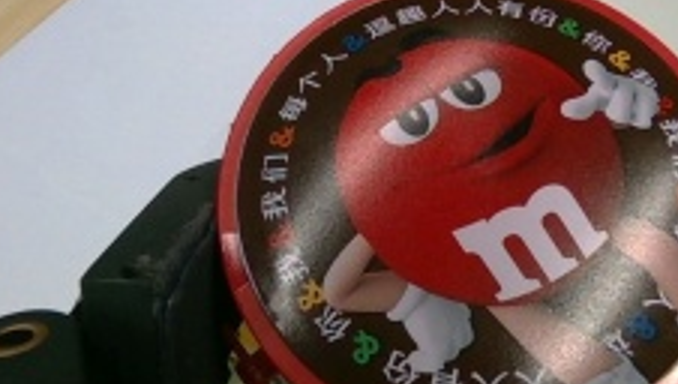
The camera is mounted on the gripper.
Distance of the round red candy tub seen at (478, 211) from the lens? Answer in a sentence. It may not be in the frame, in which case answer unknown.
I'd estimate 6.7 cm.
